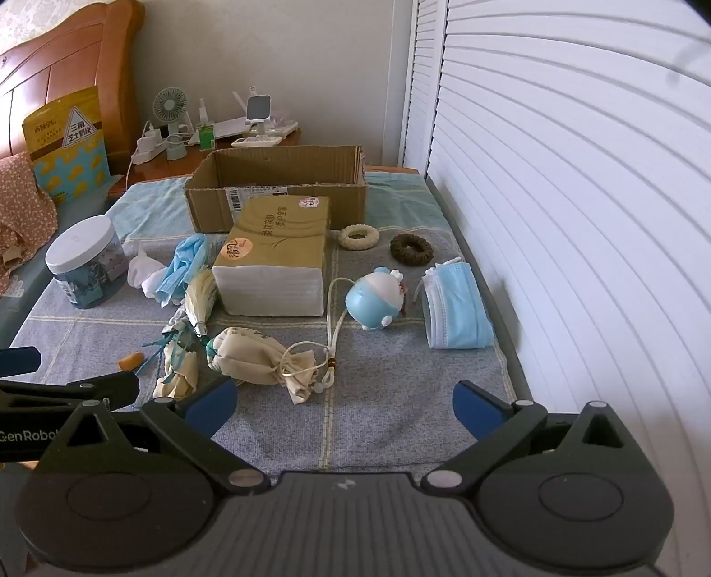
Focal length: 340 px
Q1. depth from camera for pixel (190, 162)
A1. 30.4 inches

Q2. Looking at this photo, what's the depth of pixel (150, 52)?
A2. 29.7 inches

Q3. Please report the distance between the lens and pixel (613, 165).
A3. 6.2 inches

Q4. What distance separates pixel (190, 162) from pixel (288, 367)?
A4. 30.6 inches

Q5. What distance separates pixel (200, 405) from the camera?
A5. 3.8 inches

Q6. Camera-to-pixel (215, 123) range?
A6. 38.1 inches

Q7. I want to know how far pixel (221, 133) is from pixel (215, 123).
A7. 6.2 inches

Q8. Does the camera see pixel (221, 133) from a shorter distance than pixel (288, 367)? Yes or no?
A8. No

